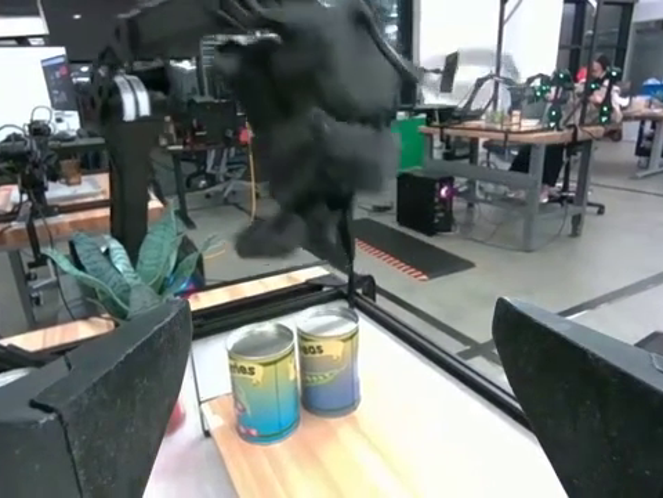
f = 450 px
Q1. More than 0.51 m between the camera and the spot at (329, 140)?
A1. No

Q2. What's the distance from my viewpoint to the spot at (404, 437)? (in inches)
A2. Looks like 17.4 in.

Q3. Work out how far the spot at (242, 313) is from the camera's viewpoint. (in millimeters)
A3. Maybe 794 mm.

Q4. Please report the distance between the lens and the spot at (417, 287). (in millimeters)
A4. Its depth is about 3017 mm.

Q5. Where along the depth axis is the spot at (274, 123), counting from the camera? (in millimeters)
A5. Roughly 339 mm from the viewpoint.

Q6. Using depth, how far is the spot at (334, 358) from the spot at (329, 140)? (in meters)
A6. I'd say 0.226 m.

